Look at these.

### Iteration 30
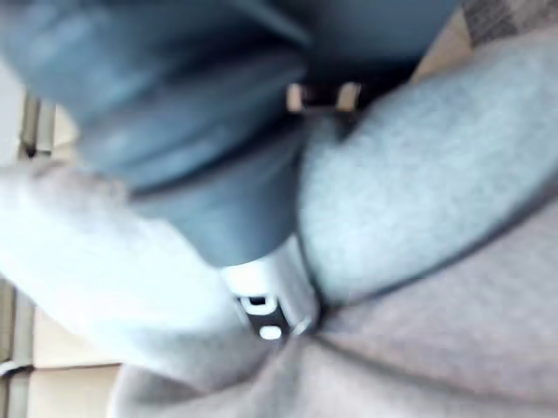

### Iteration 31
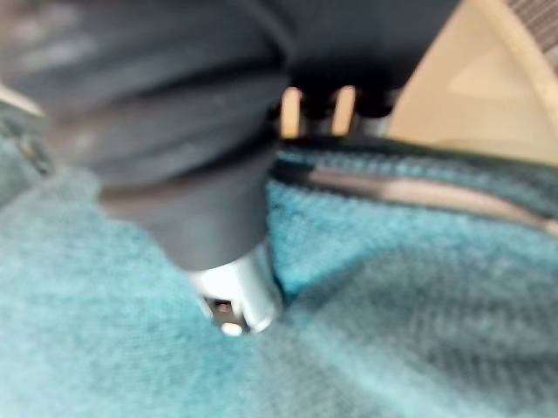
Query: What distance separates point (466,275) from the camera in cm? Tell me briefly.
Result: Point (466,275) lies at roughly 6.1 cm from the camera.
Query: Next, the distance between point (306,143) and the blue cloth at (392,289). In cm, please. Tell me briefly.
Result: The direct distance between point (306,143) and the blue cloth at (392,289) works out to 4.5 cm.
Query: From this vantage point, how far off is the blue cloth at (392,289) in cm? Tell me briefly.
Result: The blue cloth at (392,289) has a depth from the camera of 6.8 cm.
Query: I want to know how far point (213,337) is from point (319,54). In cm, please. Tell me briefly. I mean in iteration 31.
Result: Point (213,337) and point (319,54) sit about 8.9 cm from each other.
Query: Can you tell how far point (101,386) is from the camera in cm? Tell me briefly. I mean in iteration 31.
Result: Point (101,386) sits 9.0 cm from the camera.
